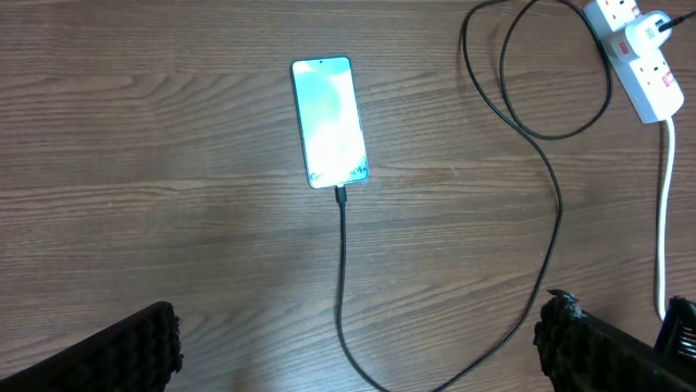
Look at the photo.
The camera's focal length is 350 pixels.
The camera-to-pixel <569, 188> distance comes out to 20.2 inches.
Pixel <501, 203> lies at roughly 19.4 inches from the camera.
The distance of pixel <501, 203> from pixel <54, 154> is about 21.8 inches.
